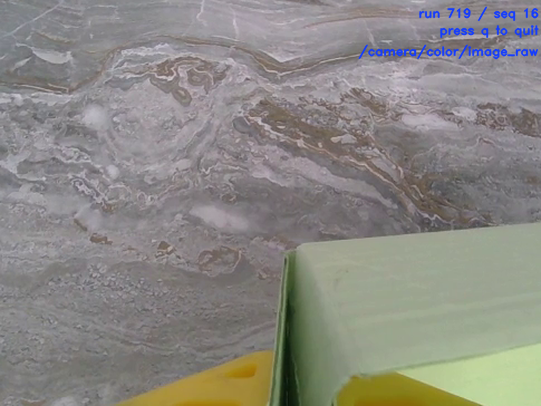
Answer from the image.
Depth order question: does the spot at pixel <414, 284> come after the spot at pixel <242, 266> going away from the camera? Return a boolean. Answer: false
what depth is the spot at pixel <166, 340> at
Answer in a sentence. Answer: In camera coordinates, the spot at pixel <166, 340> has a depth of 206 mm.
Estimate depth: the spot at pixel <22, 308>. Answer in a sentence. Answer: From the lens, the spot at pixel <22, 308> is about 211 mm away.
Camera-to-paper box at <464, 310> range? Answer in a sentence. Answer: Measured from the camera, the paper box at <464, 310> is 63 mm away.
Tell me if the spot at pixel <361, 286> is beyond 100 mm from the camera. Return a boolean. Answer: false
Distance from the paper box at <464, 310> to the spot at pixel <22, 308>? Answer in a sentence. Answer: The segment joining the spot at pixel <22, 308> and the paper box at <464, 310> has a length of 211 mm.
